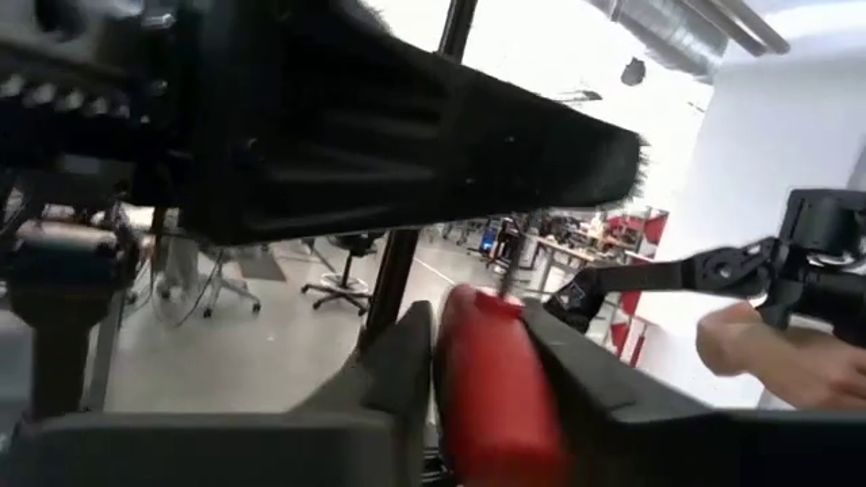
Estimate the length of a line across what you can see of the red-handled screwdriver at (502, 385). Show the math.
Actual size ≈ 1.9 cm
Opposite edges: (439, 403), (545, 373)
Size in the image = √((545 − 439)² + (403 − 373)²) = 110 px
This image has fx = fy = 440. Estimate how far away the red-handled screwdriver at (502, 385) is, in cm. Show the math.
Depth = focal length × actual size ÷ size in the image = 440 × 1.9 ÷ 110 = 7.6 cm
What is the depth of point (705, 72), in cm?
352.0
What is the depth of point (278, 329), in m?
2.908
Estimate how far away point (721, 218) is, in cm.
317.8
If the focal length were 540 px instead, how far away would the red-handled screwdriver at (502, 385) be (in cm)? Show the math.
Depth = focal length × actual size ÷ size in the image = 540 × 1.9 ÷ 110 = 9.3 cm
